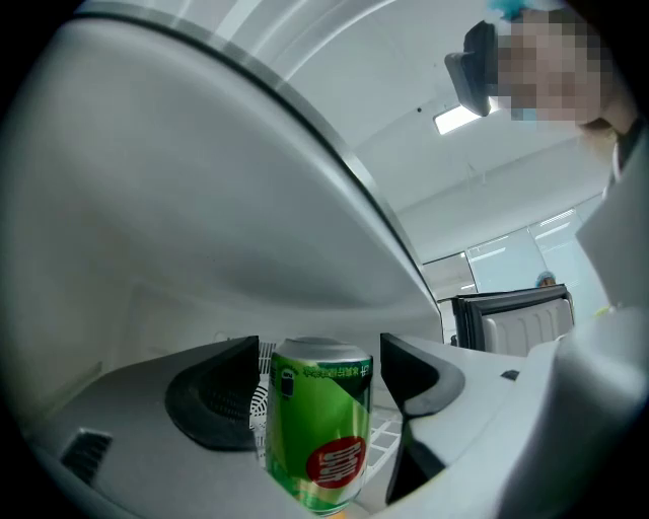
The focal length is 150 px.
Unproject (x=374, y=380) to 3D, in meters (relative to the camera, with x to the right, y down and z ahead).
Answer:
(0.088, 0.208, 0.218)

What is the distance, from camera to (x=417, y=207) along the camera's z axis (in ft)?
8.096

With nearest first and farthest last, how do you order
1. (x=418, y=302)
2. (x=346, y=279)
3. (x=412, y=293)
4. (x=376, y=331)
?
(x=346, y=279) → (x=412, y=293) → (x=418, y=302) → (x=376, y=331)

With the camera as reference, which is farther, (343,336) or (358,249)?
(343,336)

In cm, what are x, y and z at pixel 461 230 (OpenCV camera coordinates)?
(211.8, -46.4, 186.1)

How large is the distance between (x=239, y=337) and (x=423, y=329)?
27.2 centimetres

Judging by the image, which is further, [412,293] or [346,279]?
[412,293]

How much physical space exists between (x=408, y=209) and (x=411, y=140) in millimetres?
1303

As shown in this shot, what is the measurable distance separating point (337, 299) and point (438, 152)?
262.7 cm

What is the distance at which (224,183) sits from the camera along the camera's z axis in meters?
0.028

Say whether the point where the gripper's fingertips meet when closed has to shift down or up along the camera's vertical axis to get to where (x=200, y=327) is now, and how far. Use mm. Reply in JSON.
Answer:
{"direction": "down", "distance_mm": 28}

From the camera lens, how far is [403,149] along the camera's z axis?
163.6 centimetres

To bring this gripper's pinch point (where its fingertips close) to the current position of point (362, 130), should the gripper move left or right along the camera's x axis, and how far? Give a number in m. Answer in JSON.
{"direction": "right", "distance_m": 0.435}

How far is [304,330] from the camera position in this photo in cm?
25.7

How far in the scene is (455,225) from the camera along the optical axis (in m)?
1.935

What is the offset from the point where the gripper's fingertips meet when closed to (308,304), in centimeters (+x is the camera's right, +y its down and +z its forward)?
(-2.0, -1.8, 1.1)

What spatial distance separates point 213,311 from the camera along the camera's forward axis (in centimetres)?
16.2

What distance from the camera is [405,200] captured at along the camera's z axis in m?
2.394

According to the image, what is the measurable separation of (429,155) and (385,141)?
2.241 feet

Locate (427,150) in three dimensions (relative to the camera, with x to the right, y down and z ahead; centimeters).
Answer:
(140.1, -149.7, 157.3)

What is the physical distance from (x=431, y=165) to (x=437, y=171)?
16.5cm

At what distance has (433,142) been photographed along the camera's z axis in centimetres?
145.0

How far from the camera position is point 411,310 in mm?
146

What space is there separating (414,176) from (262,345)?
2.703 m

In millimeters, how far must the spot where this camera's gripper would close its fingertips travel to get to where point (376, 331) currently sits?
181

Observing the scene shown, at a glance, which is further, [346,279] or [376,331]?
[376,331]

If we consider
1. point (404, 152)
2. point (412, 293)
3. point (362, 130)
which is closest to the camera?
point (412, 293)
